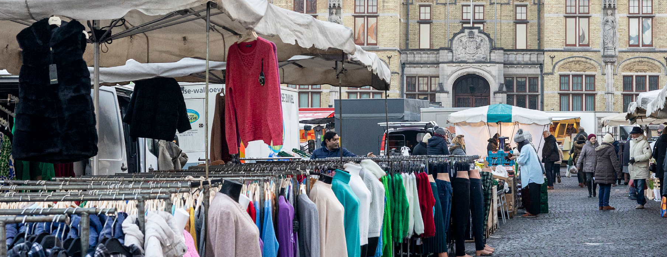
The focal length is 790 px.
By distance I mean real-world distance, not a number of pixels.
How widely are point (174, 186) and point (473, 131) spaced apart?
2057 cm

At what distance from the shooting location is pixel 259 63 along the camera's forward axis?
610 cm

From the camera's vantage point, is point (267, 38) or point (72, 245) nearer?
point (72, 245)

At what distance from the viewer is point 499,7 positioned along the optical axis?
3758cm

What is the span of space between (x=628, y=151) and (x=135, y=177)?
1853 centimetres

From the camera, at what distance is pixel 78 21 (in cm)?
523

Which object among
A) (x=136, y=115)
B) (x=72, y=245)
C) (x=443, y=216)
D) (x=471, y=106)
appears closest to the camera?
(x=72, y=245)

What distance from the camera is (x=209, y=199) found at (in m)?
4.07

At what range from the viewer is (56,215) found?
2920mm

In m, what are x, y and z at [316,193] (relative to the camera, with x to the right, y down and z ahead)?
(-0.11, 0.44, 5.33)

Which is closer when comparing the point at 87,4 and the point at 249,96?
the point at 87,4

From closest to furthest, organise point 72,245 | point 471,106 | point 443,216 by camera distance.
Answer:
point 72,245
point 443,216
point 471,106

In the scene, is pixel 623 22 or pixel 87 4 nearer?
pixel 87 4

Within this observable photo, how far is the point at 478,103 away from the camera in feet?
120

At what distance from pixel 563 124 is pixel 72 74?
27.5 m

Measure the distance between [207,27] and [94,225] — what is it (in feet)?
5.36

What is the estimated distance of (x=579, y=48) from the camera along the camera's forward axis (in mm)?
36702

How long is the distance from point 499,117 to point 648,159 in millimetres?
4269

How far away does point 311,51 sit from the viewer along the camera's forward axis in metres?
7.33

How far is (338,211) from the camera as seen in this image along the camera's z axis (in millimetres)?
5388

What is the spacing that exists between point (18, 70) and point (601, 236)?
8371 millimetres

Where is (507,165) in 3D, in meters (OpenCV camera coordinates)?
(3.68, 0.79, 16.53)

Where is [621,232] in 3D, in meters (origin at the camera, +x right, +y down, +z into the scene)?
(4.40, 1.59, 11.82)
